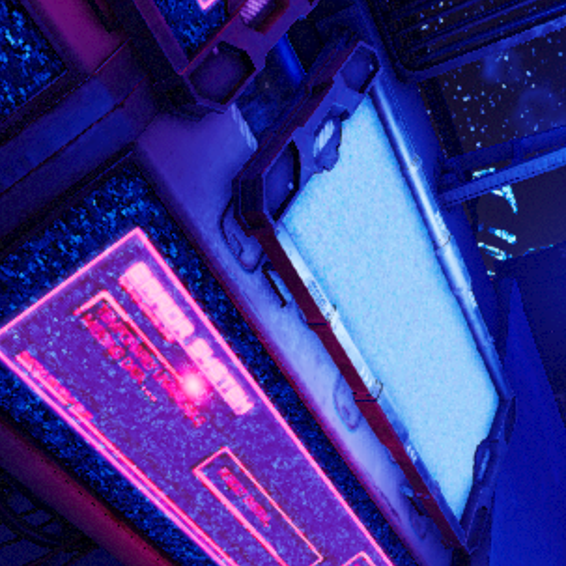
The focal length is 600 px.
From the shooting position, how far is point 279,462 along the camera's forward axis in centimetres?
398

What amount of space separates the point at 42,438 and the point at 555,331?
14.9 meters

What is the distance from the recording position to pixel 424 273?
4.60 metres

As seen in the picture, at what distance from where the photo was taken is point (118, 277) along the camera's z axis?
3.05 m

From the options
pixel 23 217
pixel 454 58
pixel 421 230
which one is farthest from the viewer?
pixel 454 58

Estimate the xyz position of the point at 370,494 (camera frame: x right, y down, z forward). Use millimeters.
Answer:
(612, 1532, 4298)

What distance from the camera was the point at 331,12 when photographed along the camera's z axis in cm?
512

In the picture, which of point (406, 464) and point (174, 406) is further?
point (406, 464)

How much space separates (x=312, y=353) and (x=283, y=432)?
556 mm

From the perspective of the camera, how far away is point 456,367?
4986mm

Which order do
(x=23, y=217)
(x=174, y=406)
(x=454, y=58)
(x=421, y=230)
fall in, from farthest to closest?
(x=454, y=58), (x=421, y=230), (x=174, y=406), (x=23, y=217)

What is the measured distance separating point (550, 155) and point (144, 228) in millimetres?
4130

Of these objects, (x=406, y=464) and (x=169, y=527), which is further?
(x=406, y=464)

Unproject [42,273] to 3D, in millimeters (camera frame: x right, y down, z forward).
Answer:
(-1214, -42, 2880)

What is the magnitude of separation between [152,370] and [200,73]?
5.24ft

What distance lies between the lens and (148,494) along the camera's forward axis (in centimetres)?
364

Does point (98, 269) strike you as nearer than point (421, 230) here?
Yes

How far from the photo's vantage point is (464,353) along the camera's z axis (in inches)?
201

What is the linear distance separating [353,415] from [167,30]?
2776mm

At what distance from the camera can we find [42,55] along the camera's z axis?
2563 mm

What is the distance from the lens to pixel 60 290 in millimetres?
2949

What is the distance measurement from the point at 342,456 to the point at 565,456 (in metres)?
6.52

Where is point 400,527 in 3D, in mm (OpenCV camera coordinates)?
(893, 1918, 4653)
